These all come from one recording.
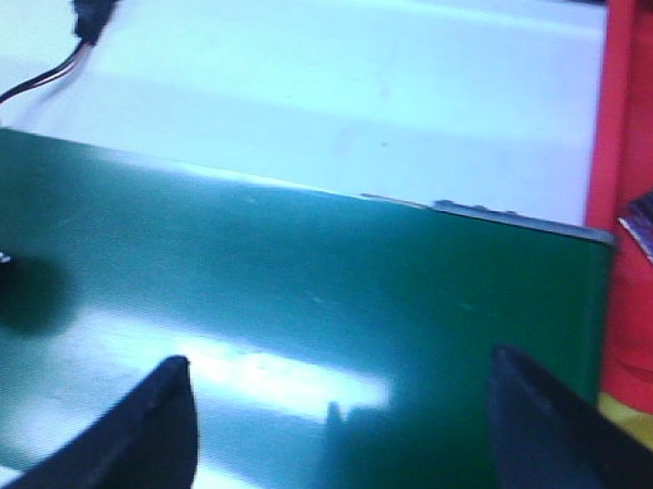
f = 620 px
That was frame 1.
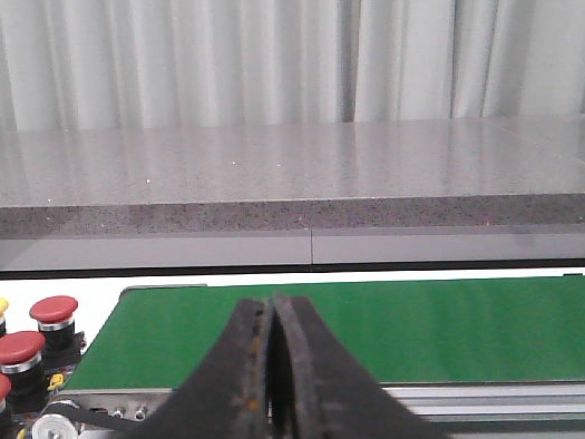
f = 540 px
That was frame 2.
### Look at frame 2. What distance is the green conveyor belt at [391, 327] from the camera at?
16.4 in

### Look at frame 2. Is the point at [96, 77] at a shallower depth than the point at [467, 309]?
no

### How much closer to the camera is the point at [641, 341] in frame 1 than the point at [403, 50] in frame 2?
35.3 in

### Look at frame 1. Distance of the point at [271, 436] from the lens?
10.0 in

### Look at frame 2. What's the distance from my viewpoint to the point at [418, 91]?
48.3 in

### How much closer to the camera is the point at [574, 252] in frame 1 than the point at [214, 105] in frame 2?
37.2 in

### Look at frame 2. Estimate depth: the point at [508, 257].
26.6 in

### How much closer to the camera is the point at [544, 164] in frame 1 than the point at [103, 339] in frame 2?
2.5 in

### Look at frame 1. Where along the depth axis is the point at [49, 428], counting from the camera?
10.4 in

